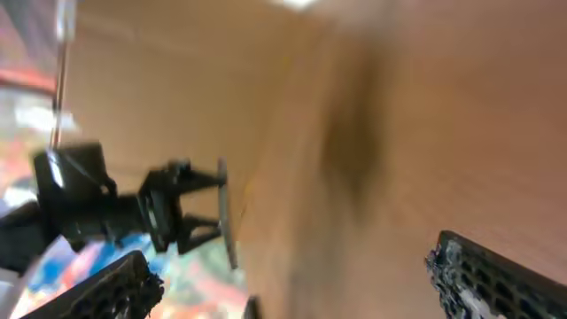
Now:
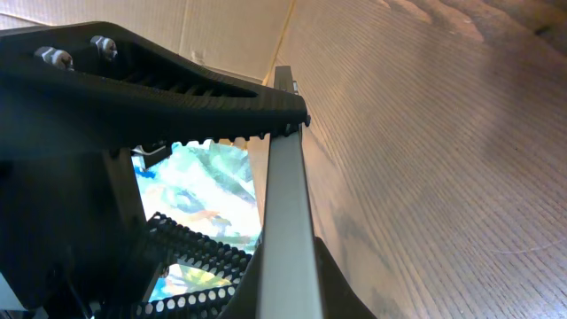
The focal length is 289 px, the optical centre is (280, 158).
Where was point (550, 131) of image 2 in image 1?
[347, 208]
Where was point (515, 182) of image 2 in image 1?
[341, 231]
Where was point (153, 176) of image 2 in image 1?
[160, 272]
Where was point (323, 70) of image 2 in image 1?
[281, 181]
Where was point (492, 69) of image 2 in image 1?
[334, 183]
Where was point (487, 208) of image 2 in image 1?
[336, 245]
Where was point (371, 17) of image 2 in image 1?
[299, 152]
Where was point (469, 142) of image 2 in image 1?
[330, 216]
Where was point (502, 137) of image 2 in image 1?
[338, 212]
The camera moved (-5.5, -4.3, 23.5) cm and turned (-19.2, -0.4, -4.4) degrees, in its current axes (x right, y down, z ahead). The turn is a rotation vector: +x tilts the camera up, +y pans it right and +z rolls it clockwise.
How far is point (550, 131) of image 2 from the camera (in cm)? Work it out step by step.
Same point in image 1: (347, 208)
Lens distortion: small
With the camera's turn undone = (347, 208) rotated by (19.2, 0.4, 4.4) degrees = (349, 115)
Shift in x = 349 - 550 = -201 px
Pixels from centre = 349 - 280 = 69 px
Depth = (focal length * move right - pixels from centre * move ahead) / shift = (289 * (-5.5) - 69 * 23.5) / (-201) = (-1589.5 - 1621.5) / (-201) = -3211 / (-201) = 16.0 cm
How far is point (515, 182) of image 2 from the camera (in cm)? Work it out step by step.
Same point in image 1: (341, 231)
Lens distortion: small
With the camera's turn undone = (341, 231) rotated by (19.2, 0.4, 4.4) degrees = (339, 137)
Shift in x = 339 - 515 = -176 px
Pixels from centre = 339 - 280 = 59 px
Depth = (focal length * move right - pixels from centre * move ahead) / shift = (289 * (-5.5) - 59 * 23.5) / (-176) = (-1589.5 - 1386.5) / (-176) = -2976 / (-176) = 16.9 cm
